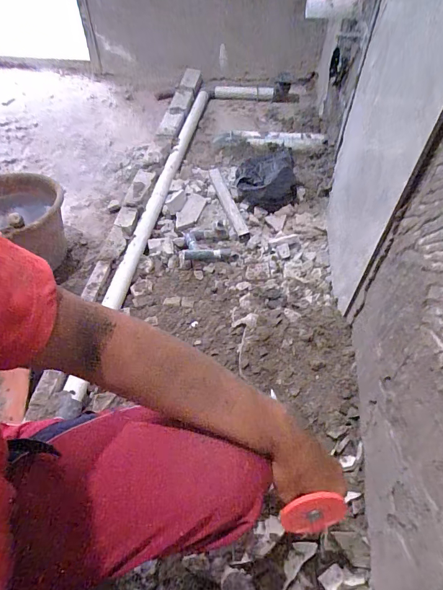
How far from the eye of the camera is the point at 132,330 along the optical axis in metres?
0.378

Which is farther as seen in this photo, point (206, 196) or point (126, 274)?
point (206, 196)

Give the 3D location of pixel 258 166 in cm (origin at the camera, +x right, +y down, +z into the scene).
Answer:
(13.1, -45.7, 127.3)

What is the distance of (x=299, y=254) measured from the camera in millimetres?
1089

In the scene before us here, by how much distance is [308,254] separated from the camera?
1.092m

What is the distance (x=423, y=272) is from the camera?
1.688 feet

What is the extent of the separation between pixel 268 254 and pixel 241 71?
1.498 metres

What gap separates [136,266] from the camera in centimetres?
103.8

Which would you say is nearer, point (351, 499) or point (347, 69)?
point (351, 499)

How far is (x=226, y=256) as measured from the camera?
1.090 meters

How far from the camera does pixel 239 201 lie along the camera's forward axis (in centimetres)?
124.9

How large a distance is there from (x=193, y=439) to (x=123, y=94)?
6.880ft

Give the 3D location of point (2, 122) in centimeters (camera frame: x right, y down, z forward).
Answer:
(-114.5, -90.2, 187.0)

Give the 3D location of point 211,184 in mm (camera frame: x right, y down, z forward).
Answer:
(-38, -411, 1337)

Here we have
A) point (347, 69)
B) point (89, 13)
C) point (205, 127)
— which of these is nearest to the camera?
point (347, 69)

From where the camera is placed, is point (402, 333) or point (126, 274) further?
point (126, 274)

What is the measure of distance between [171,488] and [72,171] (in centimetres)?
151.0

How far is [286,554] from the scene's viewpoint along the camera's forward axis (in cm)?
59.5

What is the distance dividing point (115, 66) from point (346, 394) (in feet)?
8.051

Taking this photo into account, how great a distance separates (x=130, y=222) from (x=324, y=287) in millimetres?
628

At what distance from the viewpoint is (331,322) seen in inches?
32.20

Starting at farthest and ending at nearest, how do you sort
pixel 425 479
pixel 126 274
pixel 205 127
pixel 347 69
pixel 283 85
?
pixel 283 85, pixel 205 127, pixel 347 69, pixel 126 274, pixel 425 479

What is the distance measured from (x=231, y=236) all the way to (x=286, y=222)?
0.642ft
